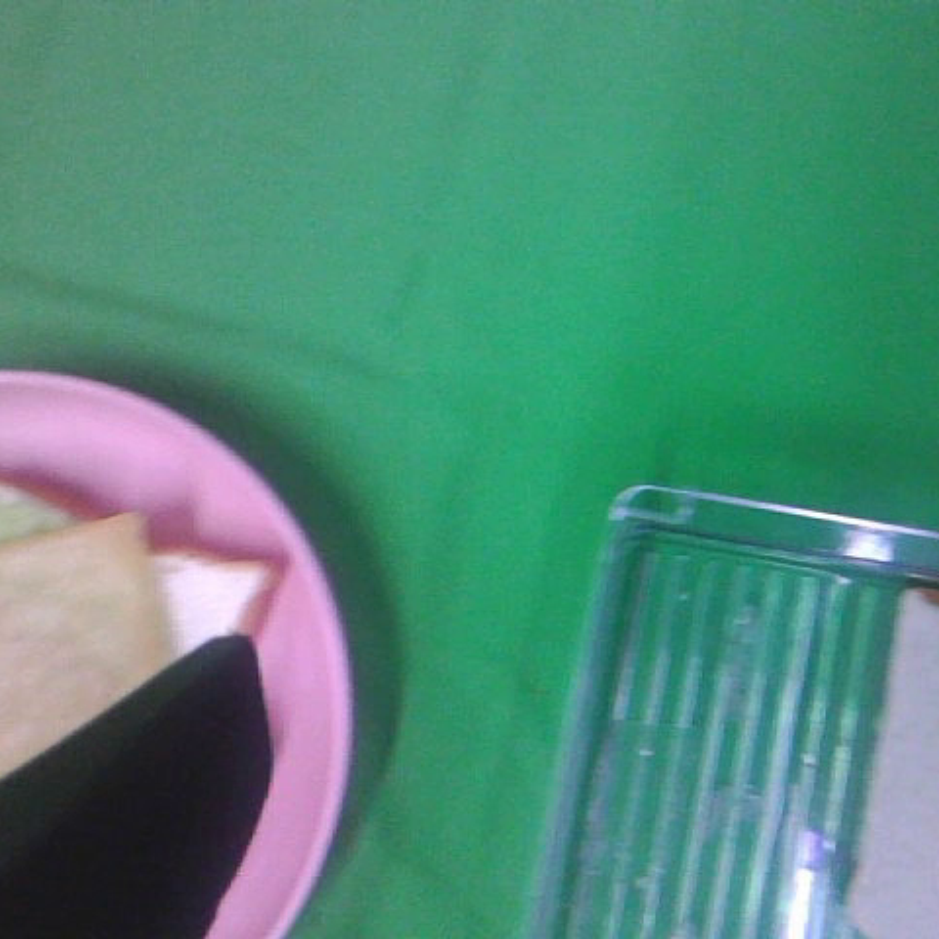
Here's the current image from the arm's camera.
Figure out the distance from the fingertips to the bread slice seen at x=75, y=634. No need to be exact.
23 centimetres.
